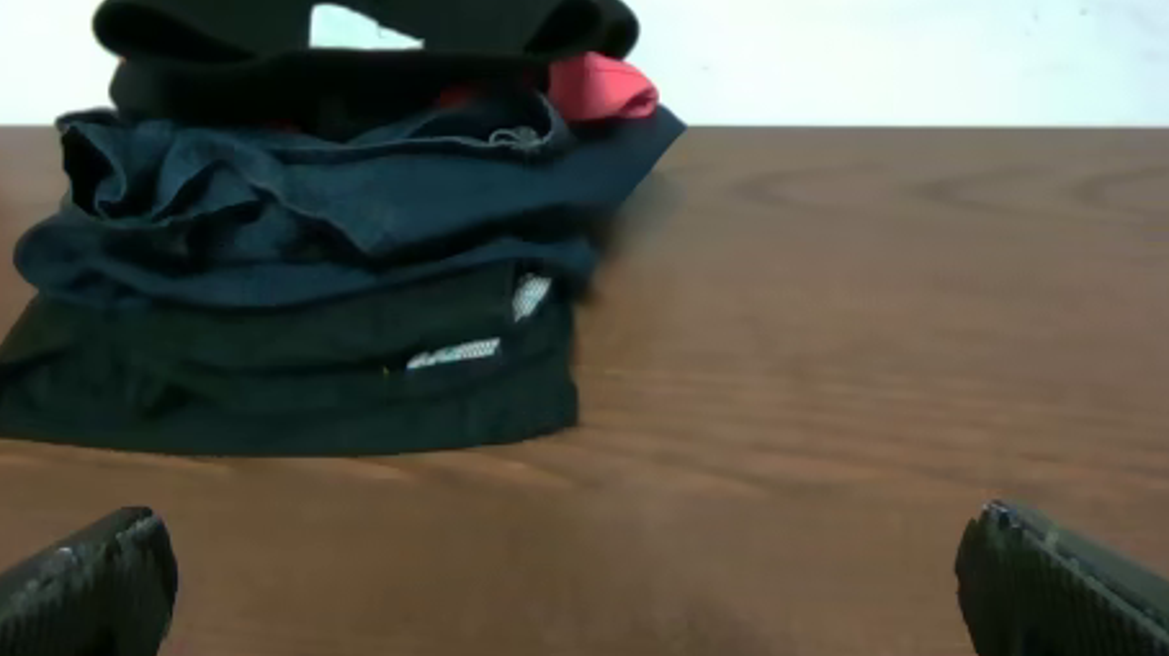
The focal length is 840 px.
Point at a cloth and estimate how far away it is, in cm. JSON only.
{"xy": [178, 382], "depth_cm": 34.7}
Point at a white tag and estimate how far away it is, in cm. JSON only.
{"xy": [343, 32], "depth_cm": 34.8}
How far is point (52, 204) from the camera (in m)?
0.54
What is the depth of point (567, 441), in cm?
34.4
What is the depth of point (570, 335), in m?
0.40
